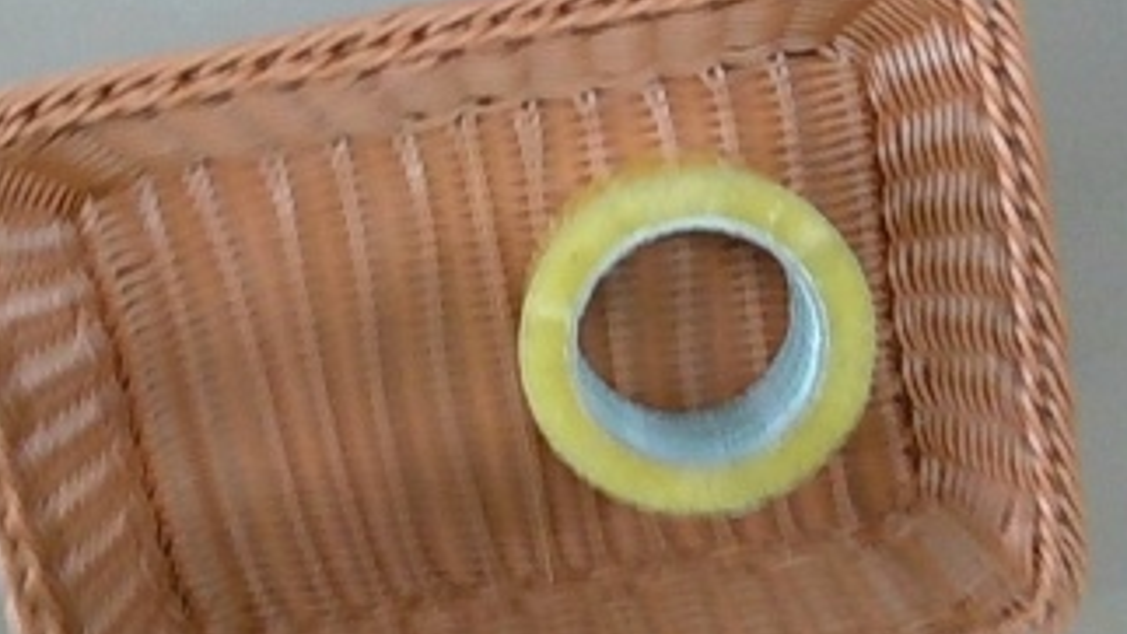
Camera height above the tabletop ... 468 mm
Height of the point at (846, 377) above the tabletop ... 54 mm
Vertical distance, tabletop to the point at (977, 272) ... 45 mm
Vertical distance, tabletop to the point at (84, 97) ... 61 mm
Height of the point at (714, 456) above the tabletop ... 43 mm
